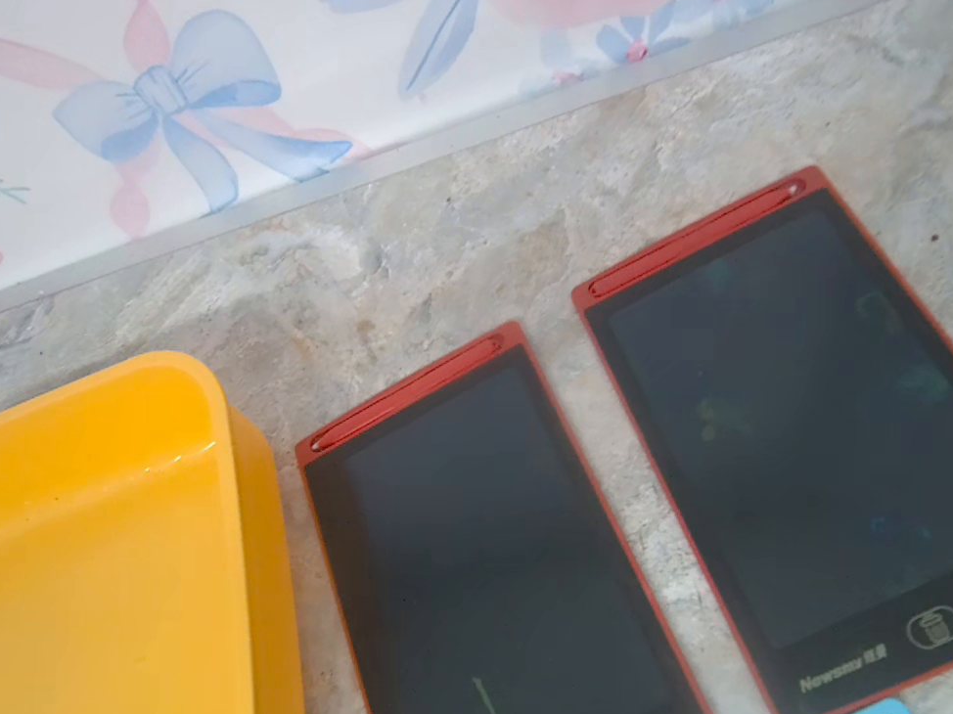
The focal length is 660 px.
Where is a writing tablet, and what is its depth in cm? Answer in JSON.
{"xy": [527, 686], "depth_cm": 29.5}
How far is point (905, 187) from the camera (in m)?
0.339
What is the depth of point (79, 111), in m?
0.375
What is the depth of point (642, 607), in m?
0.293
